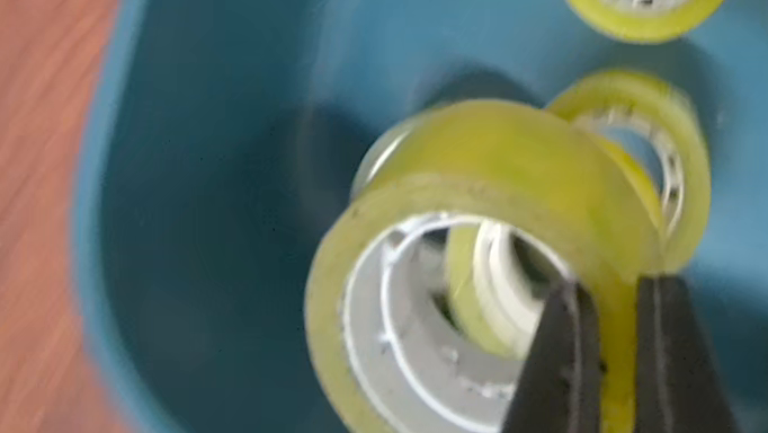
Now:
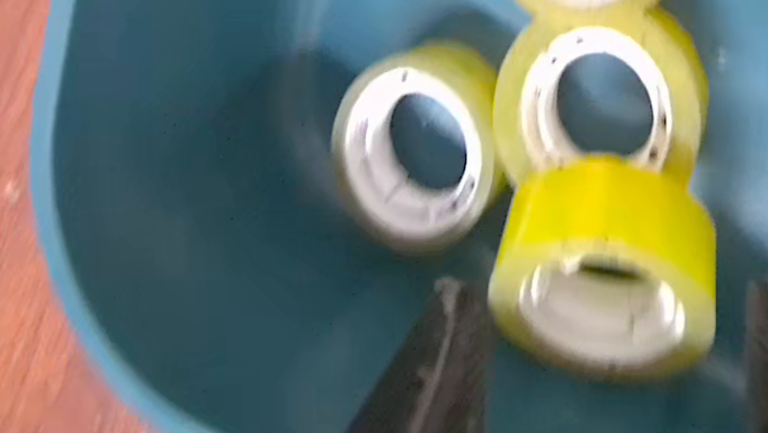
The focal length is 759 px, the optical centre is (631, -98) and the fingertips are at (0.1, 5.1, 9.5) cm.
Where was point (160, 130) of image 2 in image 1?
[188, 179]
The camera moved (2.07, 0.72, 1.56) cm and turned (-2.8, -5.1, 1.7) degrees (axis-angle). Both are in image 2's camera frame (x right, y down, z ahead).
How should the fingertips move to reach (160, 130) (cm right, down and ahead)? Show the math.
In image 1: (188, 179)
Lens distortion: small
Without the rotation = (188, 179) rotated by (2.8, 5.1, -1.7) degrees = (288, 138)
Disparity in x = 288 − 160 = 128 px
Pixels from centre = 288 − 631 = -343 px
Depth = (focal length × move right − pixels from centre × move ahead) / disparity = (759 × 2.07 − (-343) × 1.56) / 128 = (1571.13 − (-535.08)) / 128 = 2106.21 / 128 = 16.5 cm
Right of the camera ≈ -10.3 cm
Down from the camera ≈ 4.6 cm
Offset = (right, down, depth) − fingertips = (-10.3, 4.6, 16.5) − (0.1, 5.1, 9.5) = (-10.4, -0.5, 7.0) cm
Would closing now pinch that exact spot? no
